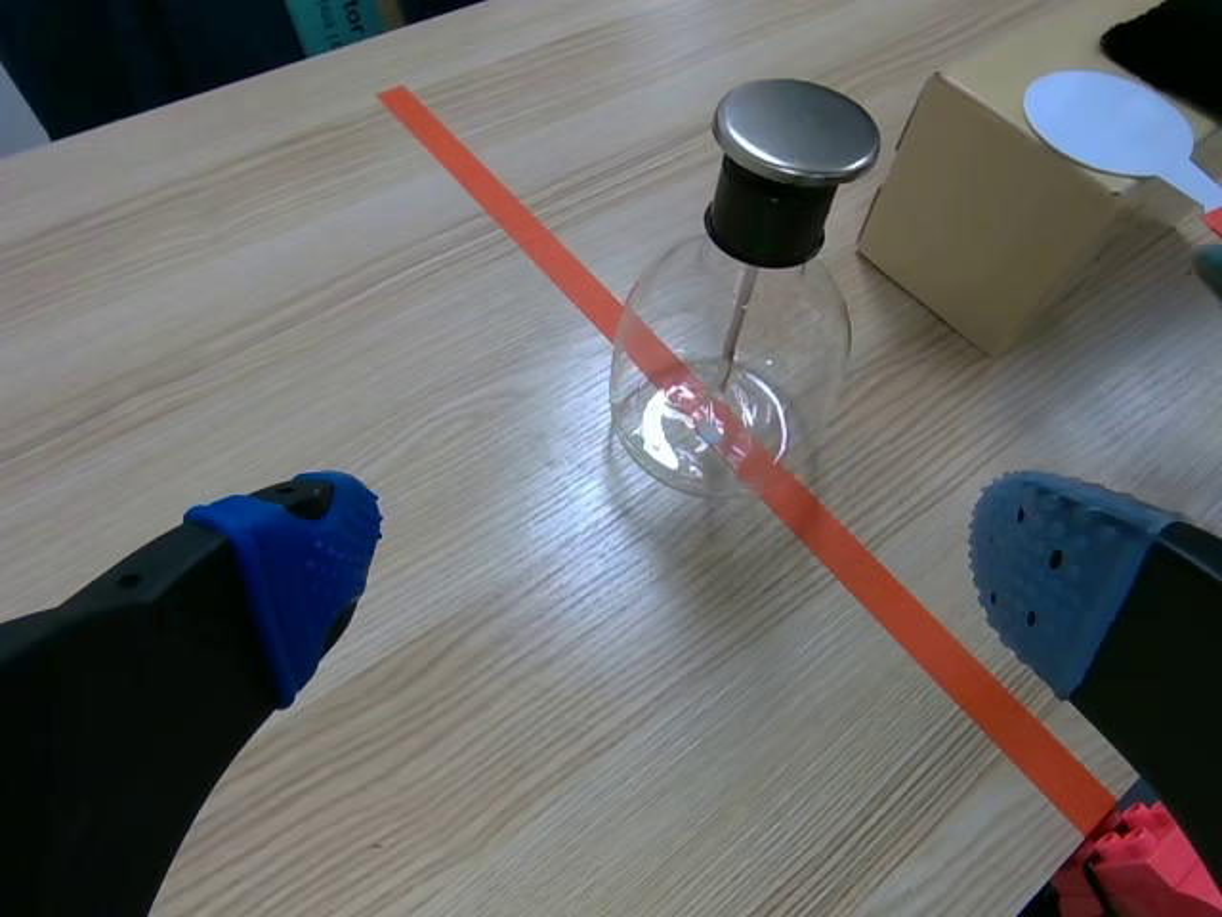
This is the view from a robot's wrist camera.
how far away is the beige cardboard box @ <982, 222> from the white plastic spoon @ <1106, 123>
~0.057 meters.
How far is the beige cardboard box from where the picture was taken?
~0.342 meters.
